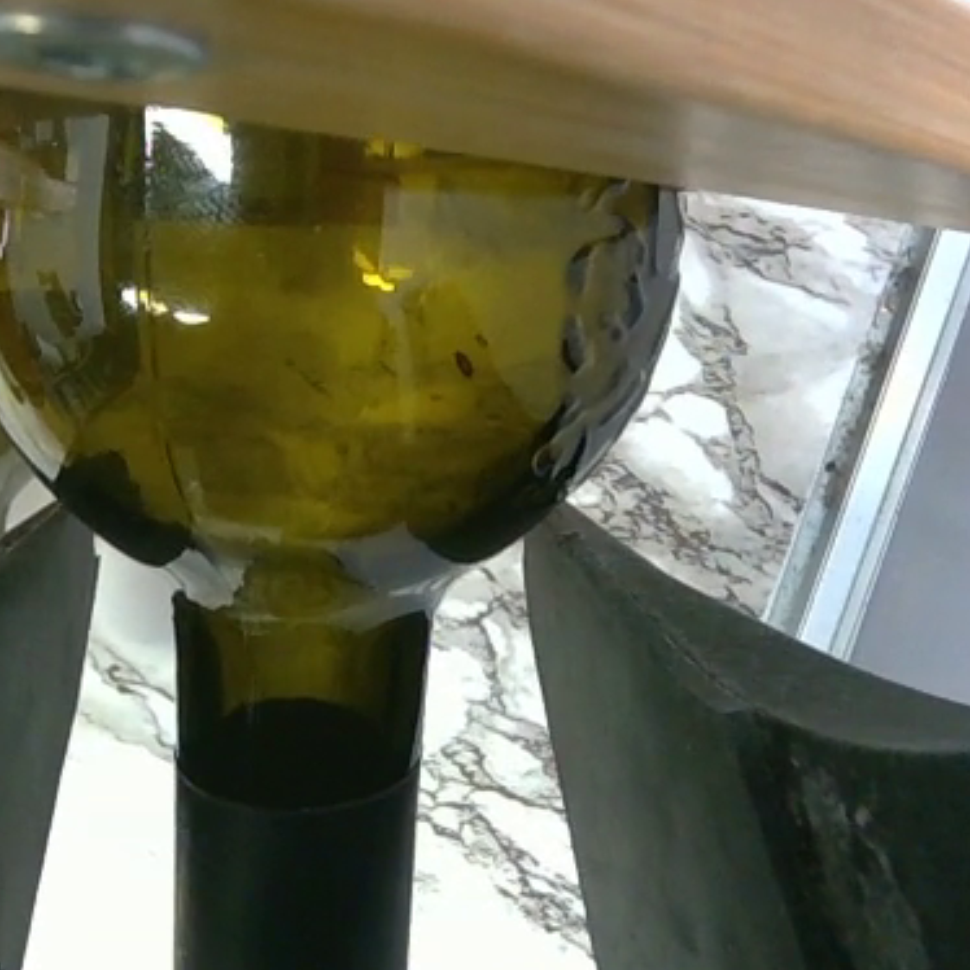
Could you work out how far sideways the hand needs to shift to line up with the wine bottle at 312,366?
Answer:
3 millimetres right
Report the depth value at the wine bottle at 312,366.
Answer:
~80 millimetres
